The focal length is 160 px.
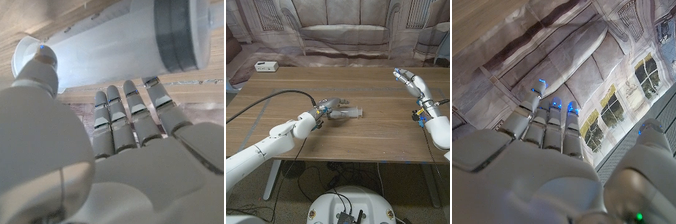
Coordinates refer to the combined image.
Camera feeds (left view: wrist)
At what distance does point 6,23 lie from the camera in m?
0.157

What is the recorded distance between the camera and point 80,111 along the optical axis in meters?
0.828

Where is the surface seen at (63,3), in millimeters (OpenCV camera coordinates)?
(-36, -75, 124)

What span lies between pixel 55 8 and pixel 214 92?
366 mm

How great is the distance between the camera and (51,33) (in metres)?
0.167

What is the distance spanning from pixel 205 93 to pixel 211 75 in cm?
13.7

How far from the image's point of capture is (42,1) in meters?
0.123

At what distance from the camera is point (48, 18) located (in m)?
0.143

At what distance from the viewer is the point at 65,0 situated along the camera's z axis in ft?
0.393

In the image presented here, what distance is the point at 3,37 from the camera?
18.5 centimetres

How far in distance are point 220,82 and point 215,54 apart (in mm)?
129

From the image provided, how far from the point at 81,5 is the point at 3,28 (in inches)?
3.74

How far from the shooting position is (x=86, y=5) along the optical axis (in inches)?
4.86

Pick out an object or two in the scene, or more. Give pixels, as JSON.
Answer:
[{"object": "dark grey seal", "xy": [180, 19]}]

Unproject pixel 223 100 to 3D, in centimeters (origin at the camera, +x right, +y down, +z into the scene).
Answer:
(30.6, -3.0, 44.8)
